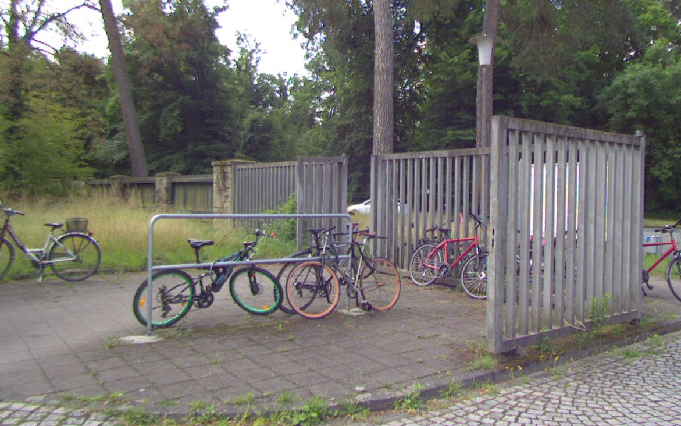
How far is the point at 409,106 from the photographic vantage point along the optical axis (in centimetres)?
4330

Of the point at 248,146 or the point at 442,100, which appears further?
the point at 248,146

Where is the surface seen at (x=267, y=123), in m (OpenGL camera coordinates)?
(-5.74, 6.83, -45.99)

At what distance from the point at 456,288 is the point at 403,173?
2.38 metres

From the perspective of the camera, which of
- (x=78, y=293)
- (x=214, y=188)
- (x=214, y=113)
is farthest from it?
(x=214, y=113)

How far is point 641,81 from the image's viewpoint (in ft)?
121

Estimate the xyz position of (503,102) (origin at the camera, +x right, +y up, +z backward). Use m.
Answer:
(11.04, 7.19, -38.24)

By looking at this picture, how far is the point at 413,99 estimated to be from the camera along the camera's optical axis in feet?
137

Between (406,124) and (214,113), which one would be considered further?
(214,113)

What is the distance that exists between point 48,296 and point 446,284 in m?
5.72

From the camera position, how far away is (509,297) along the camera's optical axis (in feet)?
27.3

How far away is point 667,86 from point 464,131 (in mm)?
15035

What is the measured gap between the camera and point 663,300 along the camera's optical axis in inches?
331

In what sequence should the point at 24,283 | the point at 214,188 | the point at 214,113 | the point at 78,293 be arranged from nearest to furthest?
1. the point at 78,293
2. the point at 24,283
3. the point at 214,188
4. the point at 214,113

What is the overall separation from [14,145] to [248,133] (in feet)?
72.5

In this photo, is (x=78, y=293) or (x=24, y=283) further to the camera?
(x=24, y=283)

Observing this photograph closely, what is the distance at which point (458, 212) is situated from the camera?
360 inches

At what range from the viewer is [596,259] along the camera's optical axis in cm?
615

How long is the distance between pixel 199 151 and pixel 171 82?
6477 millimetres

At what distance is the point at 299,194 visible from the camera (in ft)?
43.0

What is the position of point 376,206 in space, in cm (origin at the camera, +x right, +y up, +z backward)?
(69, 11, -1077)

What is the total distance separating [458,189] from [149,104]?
53.1m

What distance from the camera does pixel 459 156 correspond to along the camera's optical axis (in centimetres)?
913
